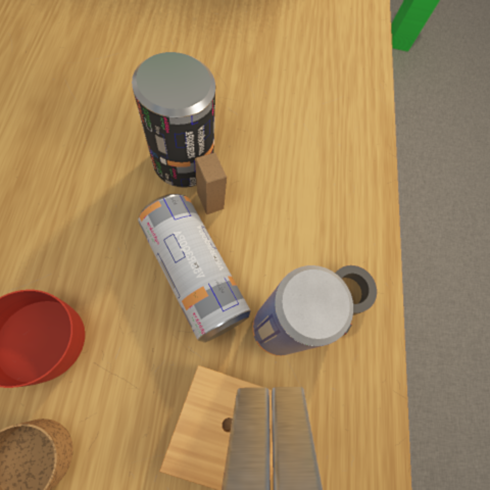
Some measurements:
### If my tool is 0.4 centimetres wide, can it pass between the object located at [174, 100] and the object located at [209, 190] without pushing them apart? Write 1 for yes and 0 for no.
1

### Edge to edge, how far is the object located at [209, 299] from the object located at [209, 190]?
1.3 centimetres

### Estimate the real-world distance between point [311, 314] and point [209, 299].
10.7 centimetres

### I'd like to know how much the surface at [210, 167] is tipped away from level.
0°

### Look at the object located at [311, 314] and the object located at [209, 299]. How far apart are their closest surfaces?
0.6 centimetres

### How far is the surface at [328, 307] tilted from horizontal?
0°

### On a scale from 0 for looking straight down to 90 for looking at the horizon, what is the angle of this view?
21°

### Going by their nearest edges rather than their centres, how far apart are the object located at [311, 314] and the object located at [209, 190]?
11.3 centimetres

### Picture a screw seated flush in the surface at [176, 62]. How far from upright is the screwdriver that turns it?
0°

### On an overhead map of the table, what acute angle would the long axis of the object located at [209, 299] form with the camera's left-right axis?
61°

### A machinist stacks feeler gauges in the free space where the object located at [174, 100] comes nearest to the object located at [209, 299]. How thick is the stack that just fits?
2.5 centimetres

